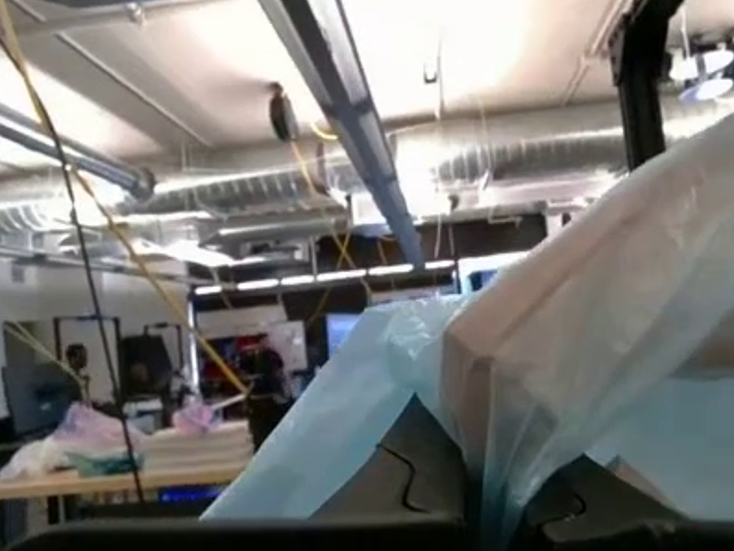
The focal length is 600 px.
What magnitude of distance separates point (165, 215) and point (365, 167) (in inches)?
93.10

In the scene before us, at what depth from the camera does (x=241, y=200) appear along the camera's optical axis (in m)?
4.673

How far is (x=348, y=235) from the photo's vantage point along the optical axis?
5.432 meters

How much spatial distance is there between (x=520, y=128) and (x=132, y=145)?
2.721 metres

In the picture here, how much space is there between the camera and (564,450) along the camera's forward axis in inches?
2.85

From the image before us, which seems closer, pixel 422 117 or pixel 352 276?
pixel 422 117

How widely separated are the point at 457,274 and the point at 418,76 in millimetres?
2046

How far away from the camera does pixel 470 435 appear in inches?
3.16

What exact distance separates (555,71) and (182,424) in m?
3.016

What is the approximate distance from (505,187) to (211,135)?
220.6 centimetres

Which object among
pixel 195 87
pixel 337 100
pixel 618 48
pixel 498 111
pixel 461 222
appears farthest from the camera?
pixel 461 222

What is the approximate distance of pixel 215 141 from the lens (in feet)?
14.527

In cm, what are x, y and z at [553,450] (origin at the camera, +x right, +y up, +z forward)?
(2.3, -2.2, 7.1)

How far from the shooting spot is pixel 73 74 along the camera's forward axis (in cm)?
344.2

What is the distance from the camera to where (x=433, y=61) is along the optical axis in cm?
359.2

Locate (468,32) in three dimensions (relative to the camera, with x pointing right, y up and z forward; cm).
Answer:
(56.6, 134.1, 331.5)

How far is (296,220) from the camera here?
518.9 cm

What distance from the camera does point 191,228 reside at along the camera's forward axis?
522.9 centimetres

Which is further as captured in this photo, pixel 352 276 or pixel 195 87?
pixel 352 276

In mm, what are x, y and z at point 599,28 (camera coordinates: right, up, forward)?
(1321, 1398, 3335)

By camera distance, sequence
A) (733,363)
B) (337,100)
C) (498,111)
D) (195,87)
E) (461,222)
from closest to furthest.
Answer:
(733,363) → (337,100) → (195,87) → (498,111) → (461,222)

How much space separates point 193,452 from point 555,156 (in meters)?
3.166

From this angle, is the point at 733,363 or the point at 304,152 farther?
the point at 304,152
